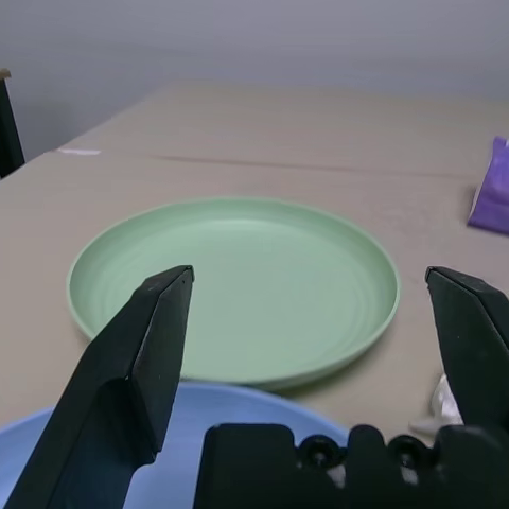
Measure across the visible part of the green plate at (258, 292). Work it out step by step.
Real size ~ 18.0 cm
Opposite edges: (71, 270), (394, 308)
Apparent size = sqrt((394 - 71)**2 + (308 - 270)**2) = 325 px
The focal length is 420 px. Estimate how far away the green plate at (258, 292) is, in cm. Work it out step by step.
Depth = focal length * real size / apparent size = 420 * 18.0 / 325 = 23.3 cm
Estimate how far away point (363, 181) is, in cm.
45.5
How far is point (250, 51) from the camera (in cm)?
116.0
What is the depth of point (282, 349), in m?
0.21
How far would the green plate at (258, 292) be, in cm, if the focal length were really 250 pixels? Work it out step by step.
Depth = focal length * real size / apparent size = 250 * 18.0 / 325 = 13.8 cm
